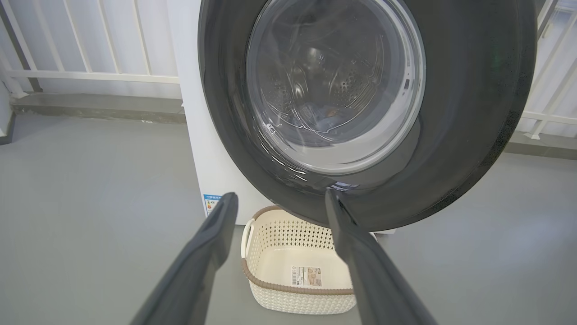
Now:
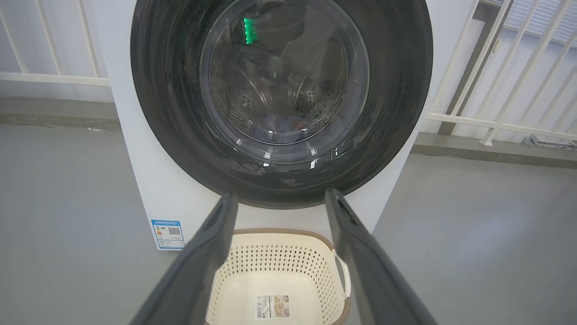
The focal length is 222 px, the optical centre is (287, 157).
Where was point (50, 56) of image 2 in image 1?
[110, 56]
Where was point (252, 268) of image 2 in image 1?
[288, 242]
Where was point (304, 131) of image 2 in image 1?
[336, 119]
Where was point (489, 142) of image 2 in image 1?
[536, 136]
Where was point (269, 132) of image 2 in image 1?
[304, 121]
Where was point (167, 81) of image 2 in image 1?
[222, 74]
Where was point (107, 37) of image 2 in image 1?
[176, 38]
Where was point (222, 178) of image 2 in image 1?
[264, 159]
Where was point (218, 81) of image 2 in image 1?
[263, 74]
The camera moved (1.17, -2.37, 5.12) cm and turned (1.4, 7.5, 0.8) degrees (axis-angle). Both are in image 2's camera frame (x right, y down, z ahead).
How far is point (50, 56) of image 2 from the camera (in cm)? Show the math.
Match in image 1: (110, 56)
Lens distortion: too large to triangulate
Depth by eye ≈ 92.7 cm
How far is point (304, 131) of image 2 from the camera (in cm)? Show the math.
Match in image 1: (336, 119)
Lens distortion: small
With the camera's turn undone = (336, 119) rotated by (-1.4, -7.5, -0.8) degrees = (306, 125)
Disparity in y = 125 − 131 = -6 px, too small to triangulate
Depth by eye ≈ 44.6 cm
